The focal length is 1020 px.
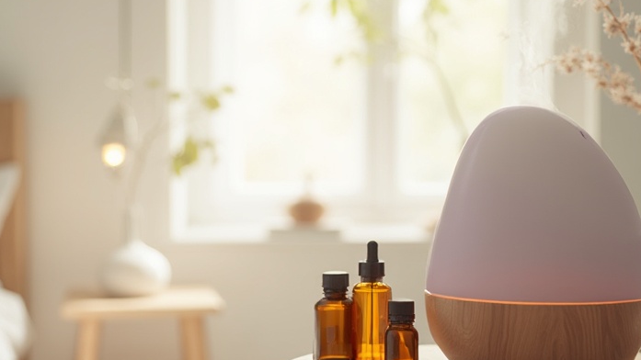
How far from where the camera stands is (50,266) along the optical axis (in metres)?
2.77

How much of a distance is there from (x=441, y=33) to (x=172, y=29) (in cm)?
87

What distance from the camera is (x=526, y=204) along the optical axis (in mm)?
1166

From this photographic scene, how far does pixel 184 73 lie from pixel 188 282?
26.2 inches

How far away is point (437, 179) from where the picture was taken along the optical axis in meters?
3.22

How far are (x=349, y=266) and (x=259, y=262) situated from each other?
9.7 inches

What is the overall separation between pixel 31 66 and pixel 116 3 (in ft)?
0.95

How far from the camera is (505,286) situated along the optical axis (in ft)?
3.76

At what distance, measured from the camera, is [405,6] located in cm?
313

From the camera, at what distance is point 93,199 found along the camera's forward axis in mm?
2771

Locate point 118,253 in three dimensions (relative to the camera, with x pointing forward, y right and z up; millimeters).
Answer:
(2495, -498, -180)

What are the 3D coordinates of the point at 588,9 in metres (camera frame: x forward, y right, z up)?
(1.72, 0.45, 0.29)

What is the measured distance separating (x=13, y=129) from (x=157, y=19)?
49cm

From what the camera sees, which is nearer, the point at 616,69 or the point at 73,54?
the point at 616,69

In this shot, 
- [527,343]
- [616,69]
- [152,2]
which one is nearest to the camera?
[527,343]

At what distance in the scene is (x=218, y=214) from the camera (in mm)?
3145

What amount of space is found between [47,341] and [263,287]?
608 millimetres

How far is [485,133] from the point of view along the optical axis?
1.22 meters

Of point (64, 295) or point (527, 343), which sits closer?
point (527, 343)

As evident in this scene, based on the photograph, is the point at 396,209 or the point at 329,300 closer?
the point at 329,300

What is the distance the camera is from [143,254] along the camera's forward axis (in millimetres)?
2499

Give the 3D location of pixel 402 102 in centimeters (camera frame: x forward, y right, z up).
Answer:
(317, 25, 24)

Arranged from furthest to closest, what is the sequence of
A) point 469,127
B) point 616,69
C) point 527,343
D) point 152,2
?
1. point 469,127
2. point 152,2
3. point 616,69
4. point 527,343
